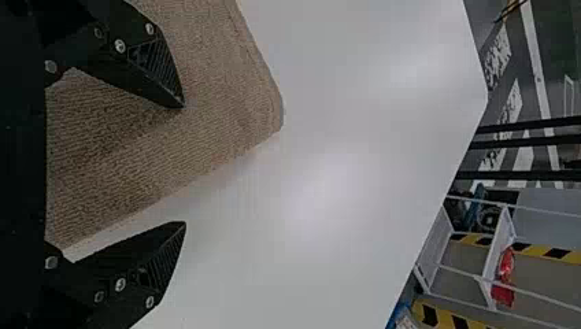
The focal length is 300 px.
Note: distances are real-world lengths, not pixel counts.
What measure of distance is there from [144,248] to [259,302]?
15.1 cm

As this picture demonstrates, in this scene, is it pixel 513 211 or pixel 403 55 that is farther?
pixel 513 211

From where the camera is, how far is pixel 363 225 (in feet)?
1.200

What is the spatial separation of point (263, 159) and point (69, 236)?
0.151 meters

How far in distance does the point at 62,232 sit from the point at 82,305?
0.302 feet

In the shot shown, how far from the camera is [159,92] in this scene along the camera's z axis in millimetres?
175

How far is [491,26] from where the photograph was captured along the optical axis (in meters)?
3.272

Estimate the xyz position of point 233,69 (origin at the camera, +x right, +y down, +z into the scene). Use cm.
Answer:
(-4.8, -7.4, 23.2)

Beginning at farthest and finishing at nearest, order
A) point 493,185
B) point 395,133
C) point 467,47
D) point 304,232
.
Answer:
point 493,185, point 467,47, point 395,133, point 304,232

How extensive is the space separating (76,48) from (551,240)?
2535 mm

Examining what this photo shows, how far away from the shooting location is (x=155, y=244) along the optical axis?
15.5 centimetres

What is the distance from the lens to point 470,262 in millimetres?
2046

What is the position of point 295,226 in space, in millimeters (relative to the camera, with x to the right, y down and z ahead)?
(0, 63, 295)

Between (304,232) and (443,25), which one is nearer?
(304,232)

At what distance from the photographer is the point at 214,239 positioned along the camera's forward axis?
240 mm

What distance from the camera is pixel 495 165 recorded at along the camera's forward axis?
3090 mm

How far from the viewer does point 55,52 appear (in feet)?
0.347

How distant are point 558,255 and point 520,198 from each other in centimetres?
50.0

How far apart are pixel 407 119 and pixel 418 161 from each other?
0.223 feet

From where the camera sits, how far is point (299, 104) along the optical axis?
0.988 ft

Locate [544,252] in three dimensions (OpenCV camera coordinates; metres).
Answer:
(1.581, 0.568, 1.867)

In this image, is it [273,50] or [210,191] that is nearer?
[210,191]

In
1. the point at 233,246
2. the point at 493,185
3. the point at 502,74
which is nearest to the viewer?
the point at 233,246
